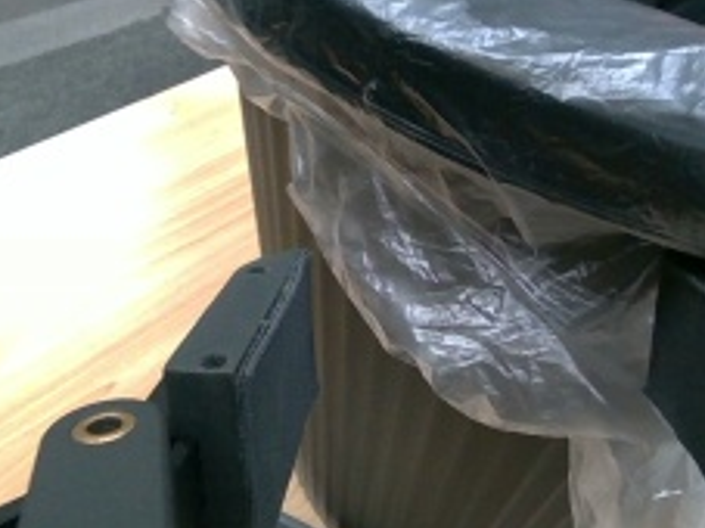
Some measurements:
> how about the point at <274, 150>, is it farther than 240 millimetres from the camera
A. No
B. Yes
A
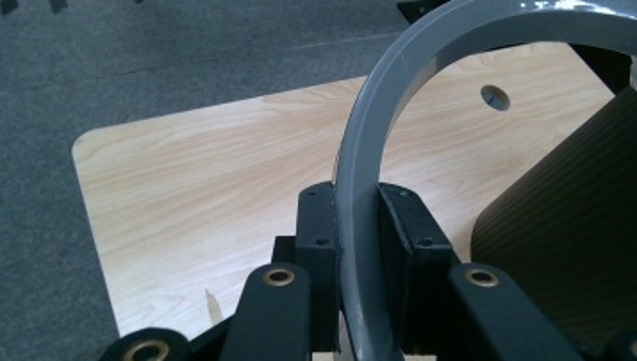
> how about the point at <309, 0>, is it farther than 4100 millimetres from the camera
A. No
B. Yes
A
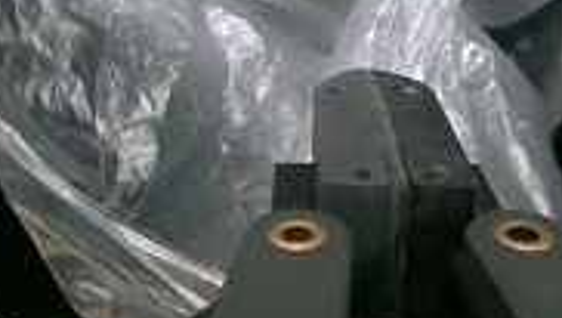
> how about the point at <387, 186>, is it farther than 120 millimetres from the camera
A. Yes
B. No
B
